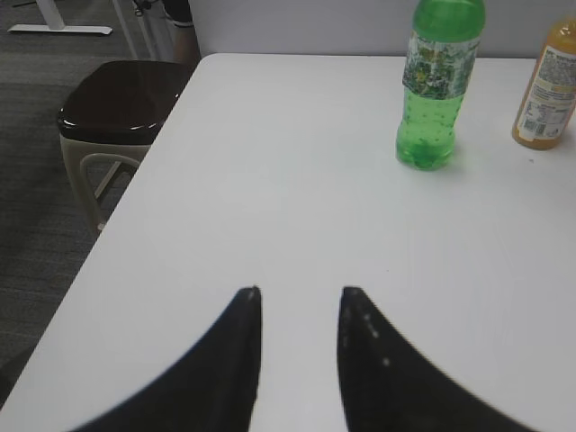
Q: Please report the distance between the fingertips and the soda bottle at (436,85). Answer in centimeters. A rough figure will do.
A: 34 centimeters
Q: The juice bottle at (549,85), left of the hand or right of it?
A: right
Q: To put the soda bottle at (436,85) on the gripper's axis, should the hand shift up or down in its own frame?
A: up
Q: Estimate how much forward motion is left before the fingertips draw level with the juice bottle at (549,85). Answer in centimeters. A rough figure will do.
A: 35 centimeters
